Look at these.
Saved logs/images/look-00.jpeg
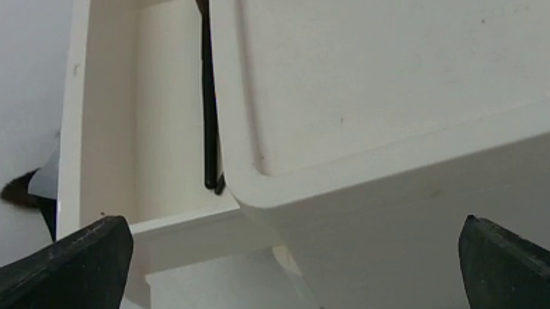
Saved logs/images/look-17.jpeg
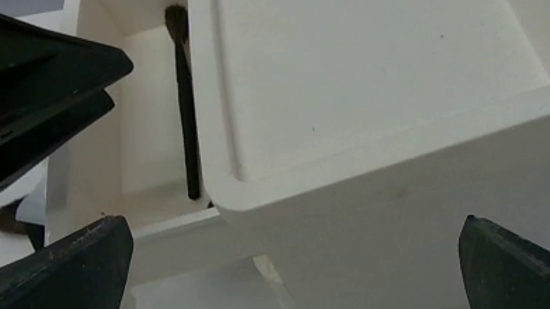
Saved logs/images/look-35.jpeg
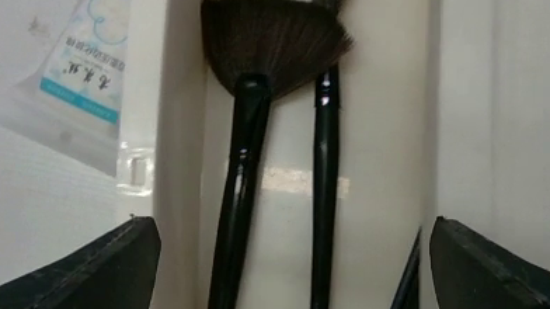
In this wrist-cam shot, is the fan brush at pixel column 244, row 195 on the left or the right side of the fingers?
left
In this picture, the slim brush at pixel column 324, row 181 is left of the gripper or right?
right
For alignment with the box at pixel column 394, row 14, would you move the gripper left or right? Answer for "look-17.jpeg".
right
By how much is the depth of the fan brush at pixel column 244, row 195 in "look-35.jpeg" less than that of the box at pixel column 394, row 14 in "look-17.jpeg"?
7.7 centimeters
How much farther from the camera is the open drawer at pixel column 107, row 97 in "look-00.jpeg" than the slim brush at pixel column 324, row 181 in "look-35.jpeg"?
11.5 centimeters
